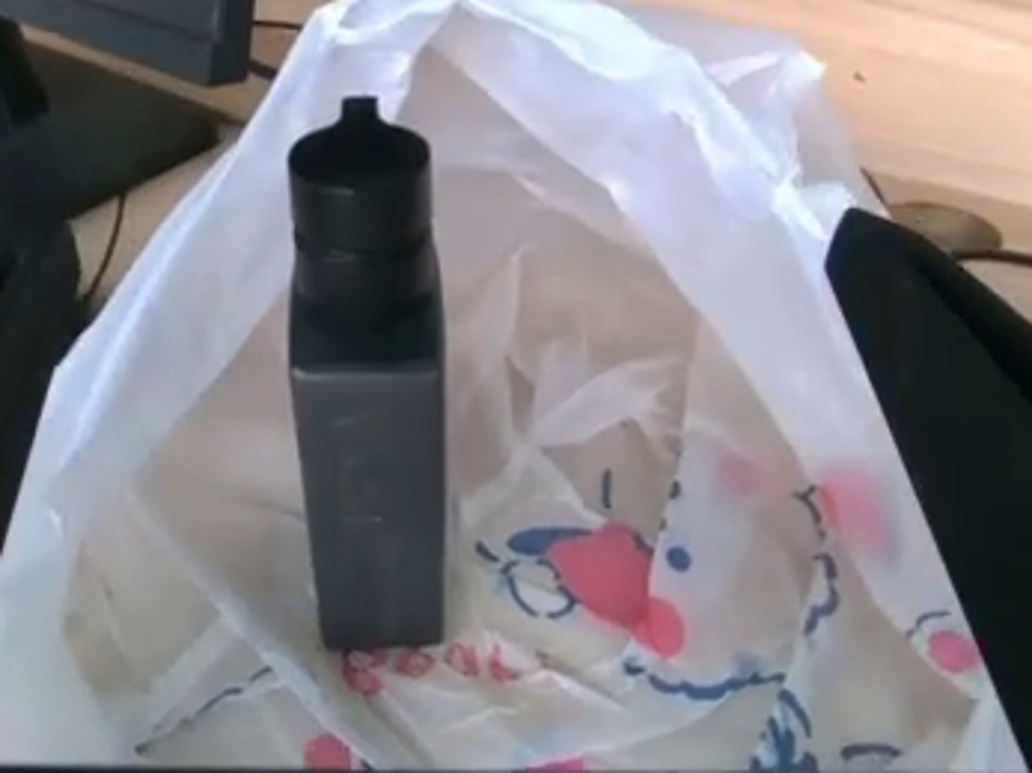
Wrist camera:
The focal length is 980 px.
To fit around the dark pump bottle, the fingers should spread 3.2 centimetres.
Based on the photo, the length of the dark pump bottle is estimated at 14.1 centimetres.
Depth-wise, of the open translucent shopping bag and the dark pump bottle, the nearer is the dark pump bottle.
